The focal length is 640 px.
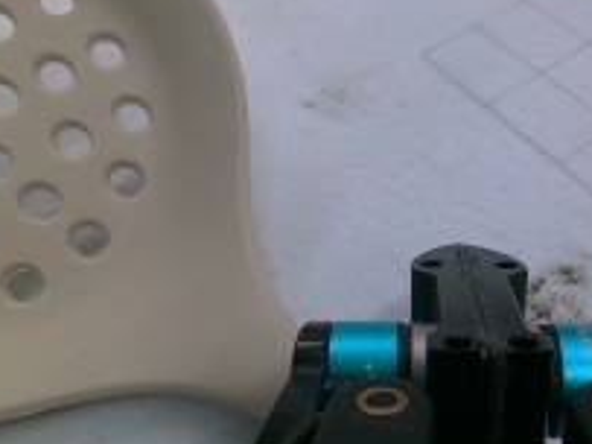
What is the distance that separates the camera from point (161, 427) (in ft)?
0.32

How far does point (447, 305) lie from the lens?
8.0cm

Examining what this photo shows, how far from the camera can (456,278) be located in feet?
0.28

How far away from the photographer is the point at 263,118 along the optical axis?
154mm

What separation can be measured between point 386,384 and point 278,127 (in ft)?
0.30

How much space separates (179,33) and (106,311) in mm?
46

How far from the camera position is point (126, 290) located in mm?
105

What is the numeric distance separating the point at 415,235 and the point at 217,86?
4.9 centimetres

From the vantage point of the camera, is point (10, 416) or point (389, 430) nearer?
point (389, 430)

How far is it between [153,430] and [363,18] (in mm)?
121

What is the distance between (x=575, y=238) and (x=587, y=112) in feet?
0.13

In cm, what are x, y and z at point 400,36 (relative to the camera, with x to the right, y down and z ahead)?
(2.8, -4.9, 16.9)

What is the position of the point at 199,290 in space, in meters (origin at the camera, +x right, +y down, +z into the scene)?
(-0.015, 0.011, 0.103)

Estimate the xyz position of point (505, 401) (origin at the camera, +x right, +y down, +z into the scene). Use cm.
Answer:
(2.4, 2.1, 7.0)

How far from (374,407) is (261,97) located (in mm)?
106

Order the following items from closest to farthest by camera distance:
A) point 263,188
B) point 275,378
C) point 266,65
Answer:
point 275,378 < point 263,188 < point 266,65

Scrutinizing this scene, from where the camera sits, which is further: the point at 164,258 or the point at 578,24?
the point at 578,24

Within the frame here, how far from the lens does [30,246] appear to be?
0.11 meters

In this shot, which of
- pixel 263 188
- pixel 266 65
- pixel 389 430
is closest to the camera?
pixel 389 430

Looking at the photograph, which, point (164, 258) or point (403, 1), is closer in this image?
point (164, 258)

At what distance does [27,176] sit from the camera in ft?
0.35

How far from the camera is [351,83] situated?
0.522ft

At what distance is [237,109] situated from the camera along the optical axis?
109 millimetres
